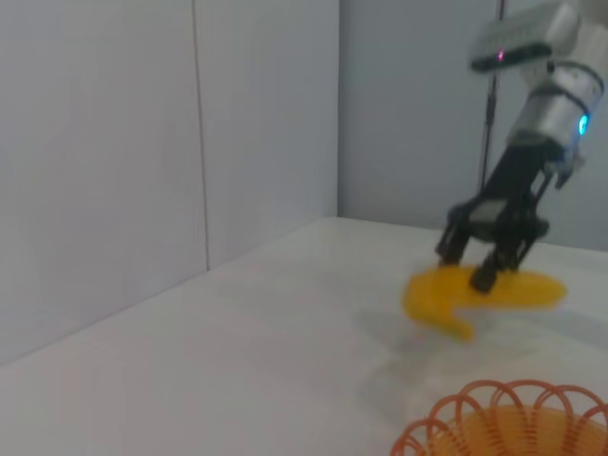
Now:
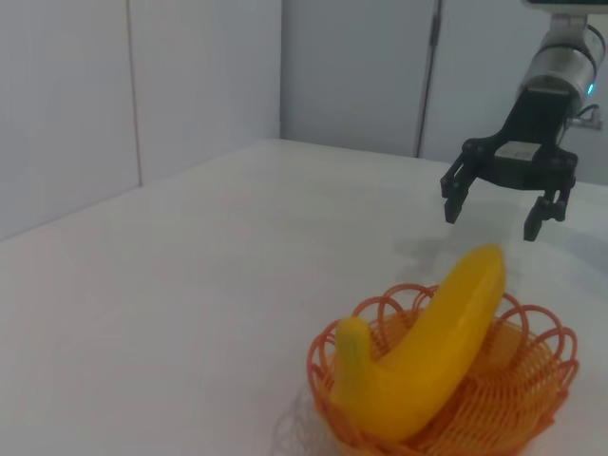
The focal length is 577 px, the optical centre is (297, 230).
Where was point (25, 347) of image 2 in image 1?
[105, 442]
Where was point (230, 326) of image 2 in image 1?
[302, 420]
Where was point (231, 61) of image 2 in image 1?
[291, 147]
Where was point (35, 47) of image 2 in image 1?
[116, 148]
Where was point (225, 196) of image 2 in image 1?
[288, 278]
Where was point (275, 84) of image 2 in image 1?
[332, 164]
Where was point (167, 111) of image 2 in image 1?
[232, 198]
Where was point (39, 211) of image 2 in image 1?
[115, 299]
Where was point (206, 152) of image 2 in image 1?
[268, 233]
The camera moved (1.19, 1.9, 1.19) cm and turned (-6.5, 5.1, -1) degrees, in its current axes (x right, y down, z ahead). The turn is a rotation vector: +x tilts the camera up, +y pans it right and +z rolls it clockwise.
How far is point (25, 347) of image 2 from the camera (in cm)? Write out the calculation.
Same point in image 1: (105, 442)
Lens distortion: small
Corrected for the turn = (105, 442) rotated by (6.5, -5.1, 1) degrees = (51, 372)
Disparity in x = 51 - 25 = 26 px
Pixels from centre = 51 - 297 = -246 px
Depth = (focal length · move right - pixels from centre · move ahead) / disparity = (577 · 1.19 - (-246) · 1.19) / 26 = (686.63 - (-292.74)) / 26 = 979.37 / 26 = 37.7 cm
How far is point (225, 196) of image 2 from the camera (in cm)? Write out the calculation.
Same point in image 1: (288, 278)
Lens distortion: small
Corrected for the turn = (288, 278) rotated by (6.5, -5.1, 1) degrees = (236, 212)
Disparity in y = 212 - 196 = 16 px
Pixels from centre = 212 - 230 = -18 px
Depth = (focal length · move down - pixels from centre · move ahead) / disparity = (577 · 1.9 - (-18) · 1.19) / 16 = (1096.3 - (-21.42)) / 16 = 1117.72 / 16 = 69.9 cm
